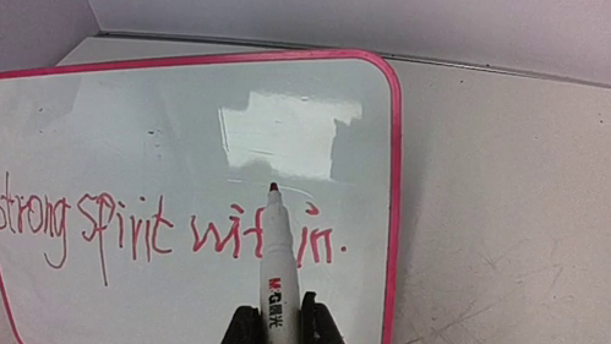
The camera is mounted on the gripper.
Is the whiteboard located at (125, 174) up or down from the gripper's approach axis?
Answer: In gripper coordinates, pointing straight at the whiteboard located at (125, 174) requires the gripper to move down.
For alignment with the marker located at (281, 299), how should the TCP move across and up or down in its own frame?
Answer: Translate 0.2 cm to the left and 0.6 cm up.
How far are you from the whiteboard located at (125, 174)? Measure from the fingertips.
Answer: 21.7 cm away.
